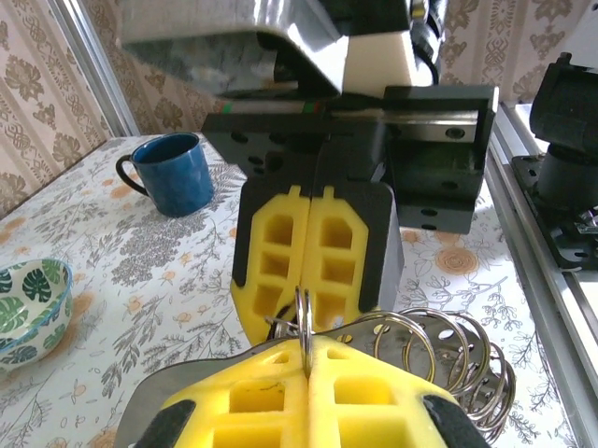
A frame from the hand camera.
**Question:** Would someone who claims the blue mug lies left of the image centre be mistaken?
A) yes
B) no
**Answer:** B

**Question:** If this photo were printed mirror-reversed across a two-page spread, which page would the blue mug be on, right or left?
A) left
B) right
**Answer:** B

